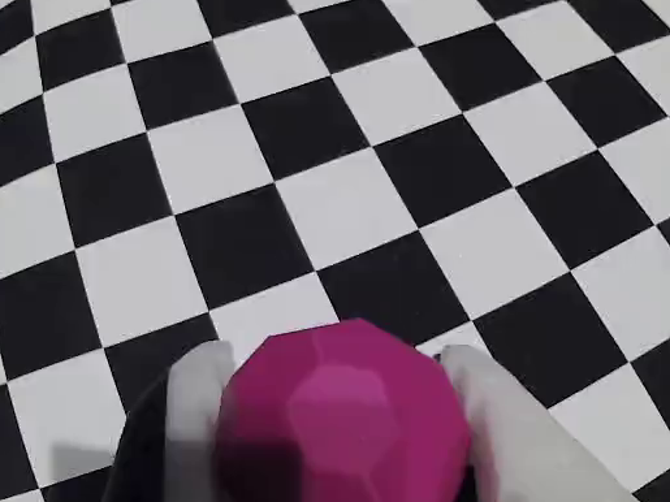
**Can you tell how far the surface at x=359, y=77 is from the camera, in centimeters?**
14.5

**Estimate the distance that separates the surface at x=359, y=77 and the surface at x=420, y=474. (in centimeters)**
8.9

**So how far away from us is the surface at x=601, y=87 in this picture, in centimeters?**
13.9

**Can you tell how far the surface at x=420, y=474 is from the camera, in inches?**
3.3

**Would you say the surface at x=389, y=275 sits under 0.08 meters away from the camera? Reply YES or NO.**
NO.

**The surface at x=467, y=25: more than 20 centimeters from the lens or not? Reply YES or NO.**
NO.

